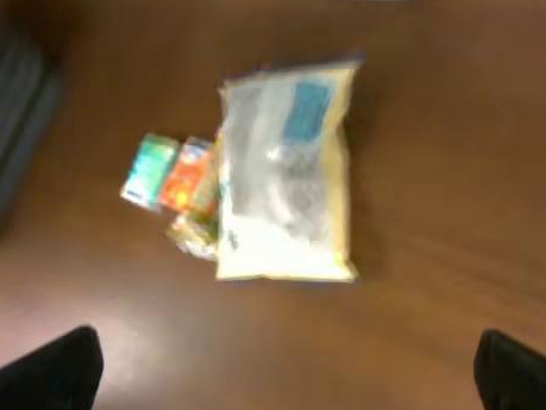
How far is the snack bag at (283, 172) in front of your fingers, counting only the direction they point? I need it in cm. Round it. Digits only.
26
